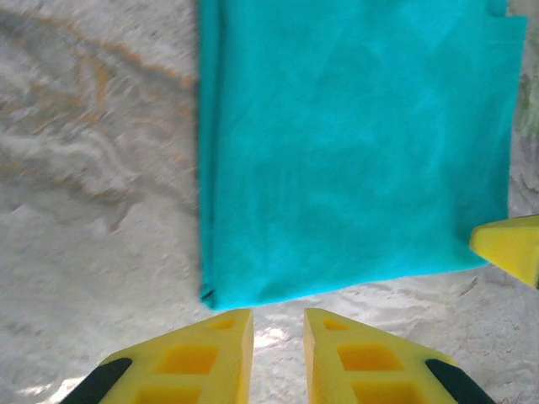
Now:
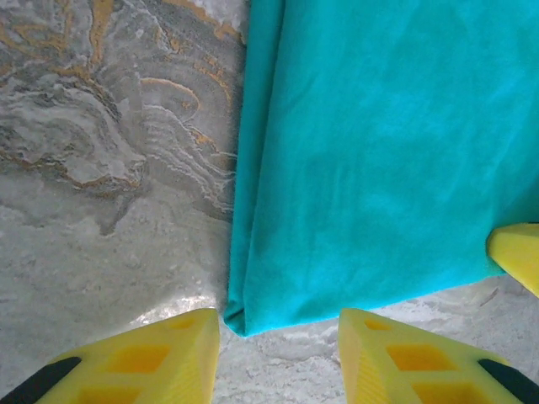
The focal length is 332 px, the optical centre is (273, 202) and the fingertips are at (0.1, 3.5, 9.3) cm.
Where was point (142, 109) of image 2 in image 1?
[133, 141]
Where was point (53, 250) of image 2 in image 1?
[76, 243]
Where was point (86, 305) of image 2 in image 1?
[101, 286]
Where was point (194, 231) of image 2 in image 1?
[179, 227]
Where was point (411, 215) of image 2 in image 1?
[354, 208]
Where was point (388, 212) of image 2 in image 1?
[332, 206]
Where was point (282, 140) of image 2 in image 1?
[229, 151]
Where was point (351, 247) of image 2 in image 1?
[301, 236]
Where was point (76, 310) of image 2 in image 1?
[93, 289]
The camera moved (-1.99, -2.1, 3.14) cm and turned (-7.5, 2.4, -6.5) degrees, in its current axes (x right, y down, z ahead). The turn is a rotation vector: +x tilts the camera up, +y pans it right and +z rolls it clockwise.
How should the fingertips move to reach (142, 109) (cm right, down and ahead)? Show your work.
In image 1: (133, 141)
Lens distortion: small
Corrected for the turn = (133, 141) rotated by (7.5, -2.4, 6.5) degrees = (122, 76)
Parallax in y = 76 - 109 = -33 px
Pixels from centre = 76 - 202 = -126 px
Depth = (focal length · move down - pixels from centre · move ahead) / parallax = (332 · (-2.1) - (-126) · 3.14) / (-33) = (-697.2 - (-395.64)) / (-33) = -301.56 / (-33) = 9.1 cm
Right of the camera = (x - centre x) · depth / focal length = (142 - 273) · 9.1 / 332 = -3.6 cm
Down from the camera = (y - centre y) · depth / focal length = (109 - 202) · 9.1 / 332 = -2.5 cm
From the fingertips = (right, down, depth) - fingertips = (-3.6, -2.5, 9.1) - (0.1, 3.5, 9.3) = (-3.7, -6.0, -0.2) cm
If I closed now, would that point be between the fingertips? no
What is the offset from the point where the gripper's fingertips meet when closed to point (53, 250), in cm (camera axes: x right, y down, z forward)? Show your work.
In image 1: (76, 243)
Lens distortion: small
Corrected for the turn = (76, 243) rotated by (7.5, -2.4, 6.5) degrees = (56, 176)
Parallax in y = 176 - 250 = -74 px
Pixels from centre = 176 - 202 = -26 px
Depth = (focal length · move down - pixels from centre · move ahead) / parallax = (332 · (-2.1) - (-26) · 3.14) / (-74) = (-697.2 - (-81.64)) / (-74) = -615.56 / (-74) = 8.3 cm
Right of the camera = (x - centre x) · depth / focal length = (53 - 273) · 8.3 / 332 = -5.5 cm
Down from the camera = (y - centre y) · depth / focal length = (250 - 202) · 8.3 / 332 = 1.2 cm
From the fingertips = (right, down, depth) - fingertips = (-5.5, 1.2, 8.3) - (0.1, 3.5, 9.3) = (-5.6, -2.3, -1.0) cm
If I closed now, would that point be between the fingertips? no
